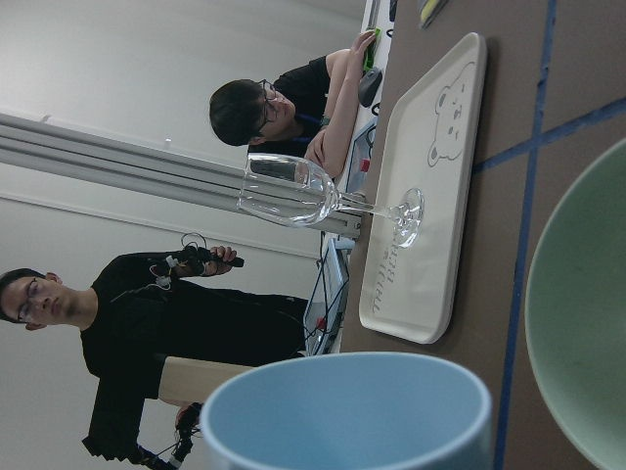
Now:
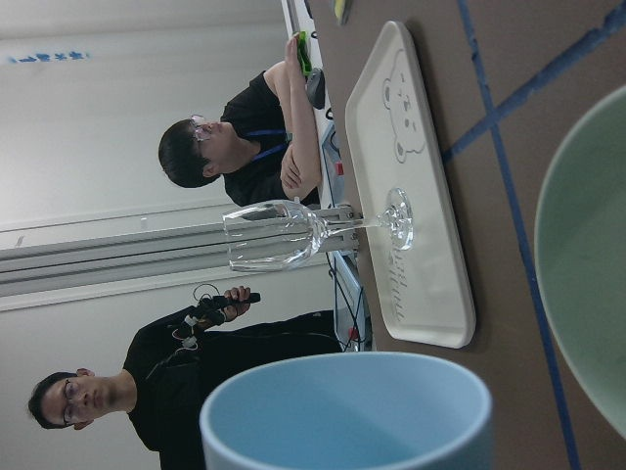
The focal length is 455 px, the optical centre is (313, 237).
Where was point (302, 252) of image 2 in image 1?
[309, 215]
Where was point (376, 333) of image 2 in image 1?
[346, 322]
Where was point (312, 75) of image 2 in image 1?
[370, 73]
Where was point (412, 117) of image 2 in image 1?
[458, 125]
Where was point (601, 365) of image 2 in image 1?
[561, 365]
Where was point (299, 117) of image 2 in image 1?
[343, 106]
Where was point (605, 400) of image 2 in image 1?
[556, 394]
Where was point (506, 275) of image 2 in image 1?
[494, 287]
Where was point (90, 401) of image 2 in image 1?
[49, 306]
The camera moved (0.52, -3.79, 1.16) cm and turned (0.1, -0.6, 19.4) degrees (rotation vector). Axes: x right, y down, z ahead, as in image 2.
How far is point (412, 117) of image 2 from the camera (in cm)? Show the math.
In image 1: (458, 125)
Lens distortion: small
With the camera's turn undone = (458, 125) rotated by (-0.1, 0.6, -19.4) degrees = (418, 83)
Disparity in y = 83 − 117 = -34 px
Pixels from centre = 83 − 237 = -154 px
Depth = (focal length × move down − pixels from centre × move ahead) / disparity = (455 × (-3.79) − (-154) × 1.16) / (-34) = (-1724.45 − (-178.64)) / (-34) = -1545.81 / (-34) = 45.5 cm
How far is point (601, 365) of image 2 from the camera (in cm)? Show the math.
In image 1: (561, 365)
Lens distortion: small
With the camera's turn undone = (561, 365) rotated by (-0.1, 0.6, -19.4) degrees = (596, 276)
Disparity in y = 276 − 365 = -89 px
Pixels from centre = 276 − 237 = 39 px
Depth = (focal length × move down − pixels from centre × move ahead) / disparity = (455 × (-3.79) − 39 × 1.16) / (-89) = (-1724.45 − 45.24) / (-89) = -1769.69 / (-89) = 19.9 cm
